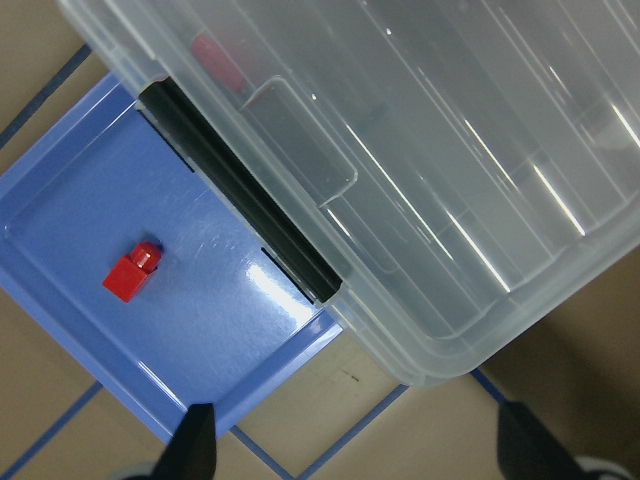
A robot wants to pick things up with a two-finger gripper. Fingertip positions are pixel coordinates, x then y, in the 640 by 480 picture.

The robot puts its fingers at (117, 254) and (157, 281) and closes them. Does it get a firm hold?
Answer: Yes

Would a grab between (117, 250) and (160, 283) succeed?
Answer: Yes

